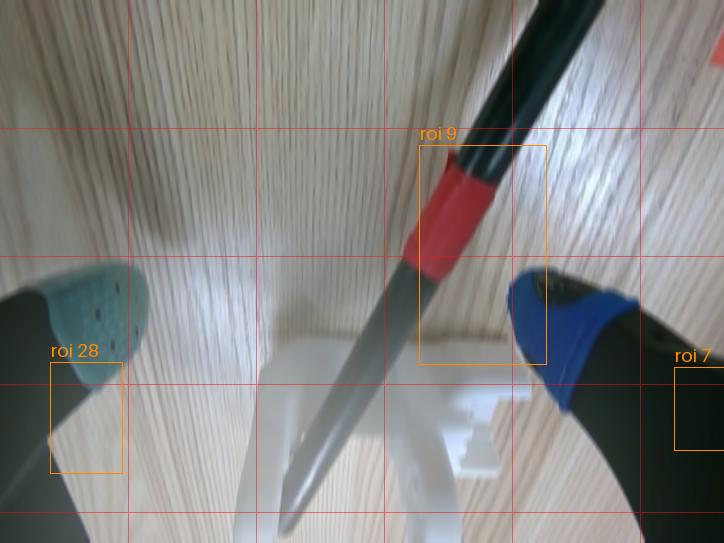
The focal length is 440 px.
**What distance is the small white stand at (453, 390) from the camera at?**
Roughly 137 millimetres

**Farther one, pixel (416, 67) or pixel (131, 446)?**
Pixel (131, 446)

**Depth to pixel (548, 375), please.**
Roughly 92 millimetres

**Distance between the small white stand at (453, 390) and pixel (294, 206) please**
Roughly 74 millimetres

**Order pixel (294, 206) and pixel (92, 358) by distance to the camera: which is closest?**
Pixel (92, 358)

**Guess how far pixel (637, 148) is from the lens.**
Roughly 120 millimetres

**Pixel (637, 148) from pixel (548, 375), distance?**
Roughly 71 millimetres

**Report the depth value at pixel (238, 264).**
Roughly 135 millimetres

